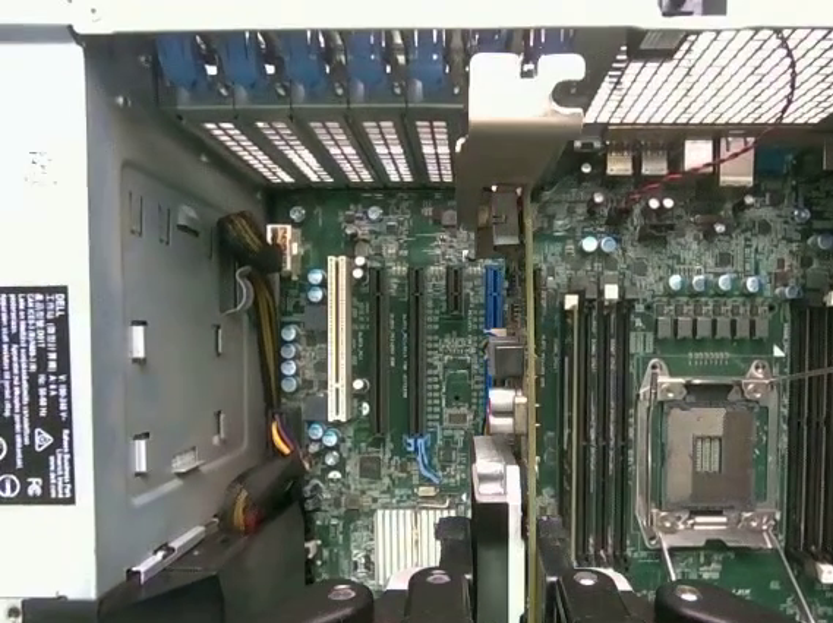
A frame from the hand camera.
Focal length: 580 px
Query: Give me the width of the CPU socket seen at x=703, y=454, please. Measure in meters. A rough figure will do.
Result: 0.08 meters.
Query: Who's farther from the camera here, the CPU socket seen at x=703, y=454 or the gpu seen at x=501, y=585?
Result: The CPU socket.
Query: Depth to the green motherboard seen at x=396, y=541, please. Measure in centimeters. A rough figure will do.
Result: 31 centimeters.
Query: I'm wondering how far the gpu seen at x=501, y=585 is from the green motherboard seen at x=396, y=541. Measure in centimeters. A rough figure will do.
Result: 19 centimeters.
